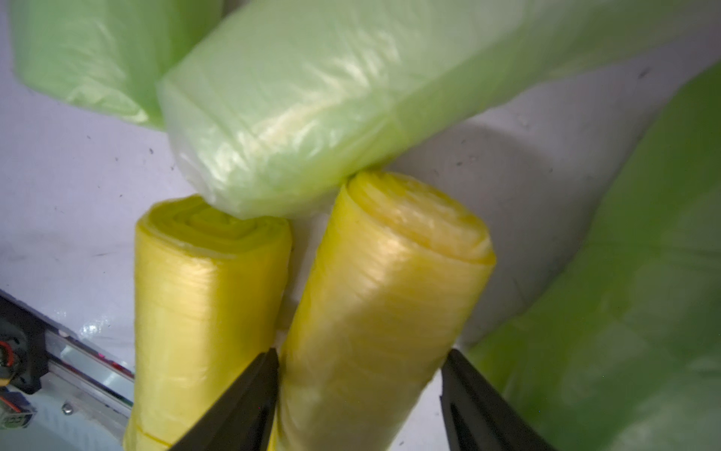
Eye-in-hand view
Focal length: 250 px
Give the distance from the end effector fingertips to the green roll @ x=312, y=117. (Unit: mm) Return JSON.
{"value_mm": 83}
